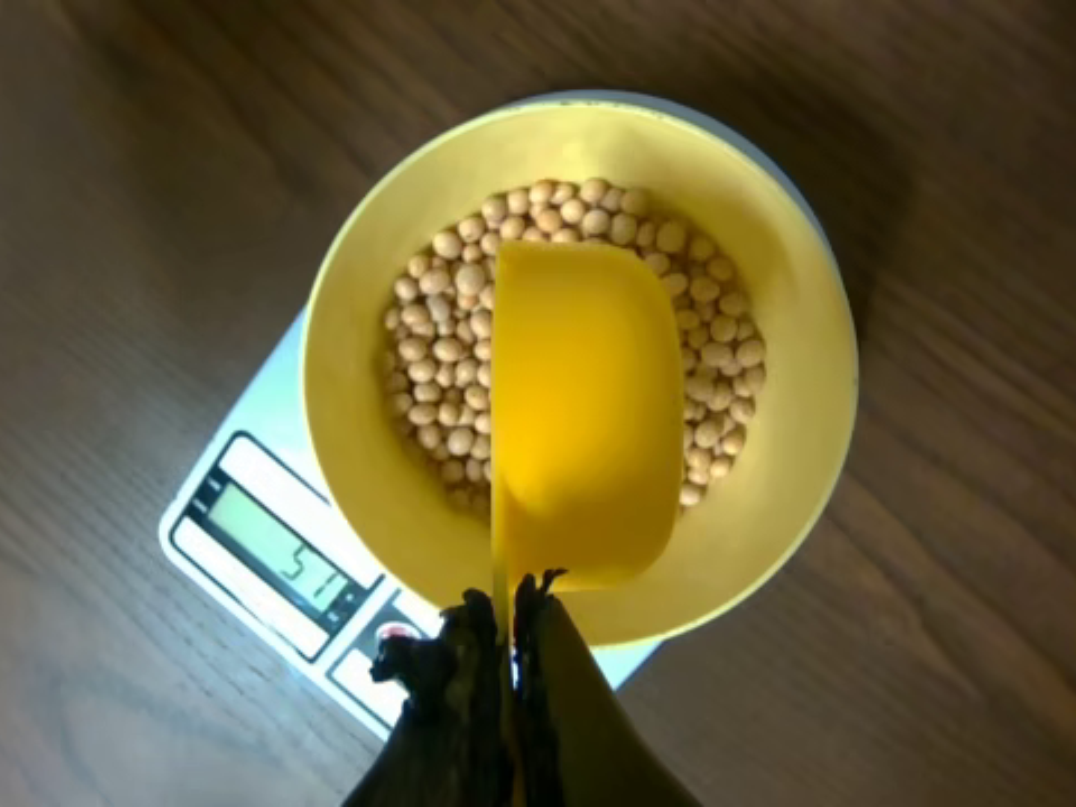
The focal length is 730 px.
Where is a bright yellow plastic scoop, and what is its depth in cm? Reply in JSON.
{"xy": [588, 406], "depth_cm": 11.4}
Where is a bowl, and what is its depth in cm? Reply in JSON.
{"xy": [628, 137], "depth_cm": 15.7}
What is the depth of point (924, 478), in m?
0.23
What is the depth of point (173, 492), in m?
0.27
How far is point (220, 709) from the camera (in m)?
0.28
